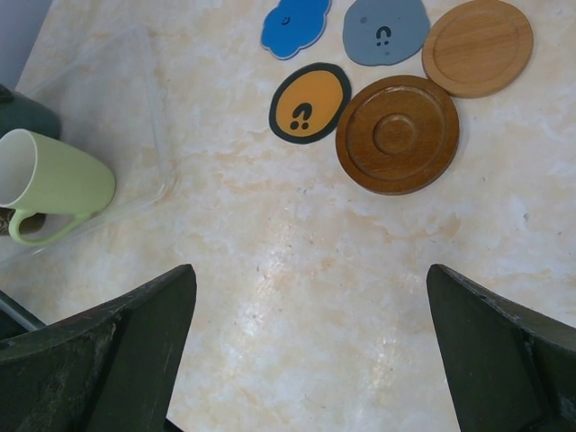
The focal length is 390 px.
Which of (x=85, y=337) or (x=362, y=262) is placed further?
(x=362, y=262)

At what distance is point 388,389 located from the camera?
0.311 meters

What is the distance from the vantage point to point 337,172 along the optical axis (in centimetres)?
36.7

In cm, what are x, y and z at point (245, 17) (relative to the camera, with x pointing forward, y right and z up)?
(45.4, -4.8, 22.9)

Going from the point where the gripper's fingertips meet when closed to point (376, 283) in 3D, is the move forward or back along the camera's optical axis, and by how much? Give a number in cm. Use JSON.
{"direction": "forward", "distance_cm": 18.3}

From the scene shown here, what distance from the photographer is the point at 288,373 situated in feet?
1.159

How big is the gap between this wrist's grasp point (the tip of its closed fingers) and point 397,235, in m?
0.202

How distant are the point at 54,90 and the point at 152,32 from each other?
0.608 ft

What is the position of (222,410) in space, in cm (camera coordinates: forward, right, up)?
(37.6, -6.2, -18.7)

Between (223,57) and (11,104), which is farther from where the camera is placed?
(11,104)

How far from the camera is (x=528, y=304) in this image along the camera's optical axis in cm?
27.6

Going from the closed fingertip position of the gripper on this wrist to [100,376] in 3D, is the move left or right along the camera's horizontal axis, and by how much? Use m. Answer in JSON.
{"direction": "left", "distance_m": 0.049}

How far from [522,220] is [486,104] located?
103 mm

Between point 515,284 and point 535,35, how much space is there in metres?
0.209

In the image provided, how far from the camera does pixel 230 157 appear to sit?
42.6cm

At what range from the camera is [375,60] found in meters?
0.368

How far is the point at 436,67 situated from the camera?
13.18 inches

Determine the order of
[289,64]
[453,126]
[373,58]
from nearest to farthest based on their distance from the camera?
[453,126] < [373,58] < [289,64]

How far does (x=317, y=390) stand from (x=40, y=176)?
337 millimetres

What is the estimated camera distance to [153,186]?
46.9 centimetres

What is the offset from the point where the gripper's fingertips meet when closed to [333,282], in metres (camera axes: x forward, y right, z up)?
(0.201, 0.032, -0.038)

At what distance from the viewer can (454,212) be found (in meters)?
0.313

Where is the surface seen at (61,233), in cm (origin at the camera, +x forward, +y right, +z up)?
(46.9, -25.9, -2.0)

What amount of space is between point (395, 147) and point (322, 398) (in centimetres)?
22.9

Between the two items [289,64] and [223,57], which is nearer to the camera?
[289,64]

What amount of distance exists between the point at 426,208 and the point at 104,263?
0.376 m

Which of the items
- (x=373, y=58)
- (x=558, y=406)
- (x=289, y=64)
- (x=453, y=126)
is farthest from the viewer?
(x=289, y=64)
